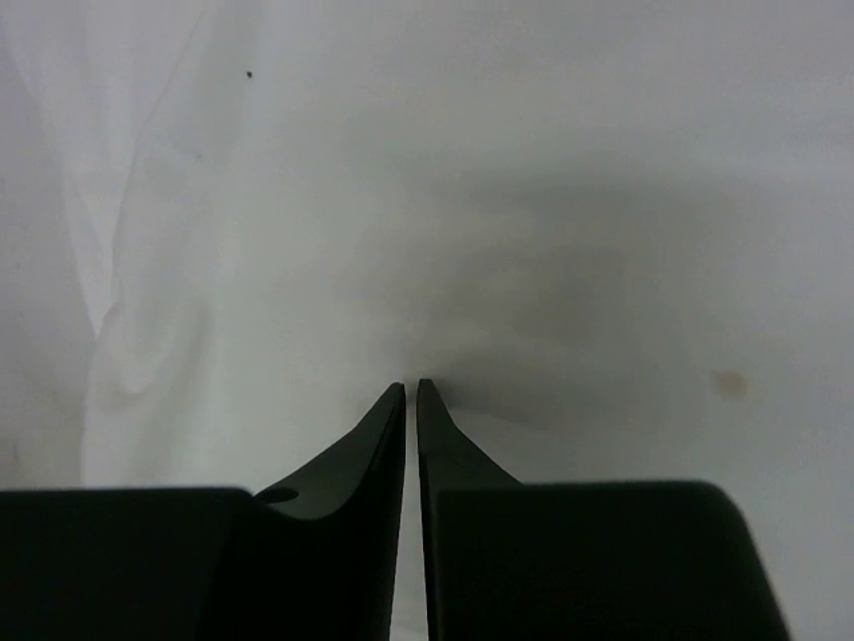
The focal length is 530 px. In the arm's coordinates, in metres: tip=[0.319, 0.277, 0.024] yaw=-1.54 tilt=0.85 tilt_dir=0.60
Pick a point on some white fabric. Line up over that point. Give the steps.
White fabric: pixel (574, 212)
Going straight down, the gripper lands at: (419, 389)
Error right in the picture ≈ 0.044 m
Error up in the picture ≈ 0.049 m
Picture right, in the arm's axes = (cos(yaw), sin(yaw)) = (cos(-1.54), sin(-1.54)) = (0.031, -1.000)
Picture up, in the arm's axes = (-sin(yaw), cos(yaw)) = (1.000, 0.031)
Move = error right × picture right + error up × picture up = 0.044 × (0.031, -1.000) + 0.049 × (1.000, 0.031) = (0.050, -0.042) m
New position = tip + move = (0.319, 0.277) + (0.050, -0.042) = (0.369, 0.235) m
Length of the move = √(0.050² + (-0.042)²) = 0.065 m
Lined up already (within 0.02 m)? 0.065 ≥ 0.02, so no
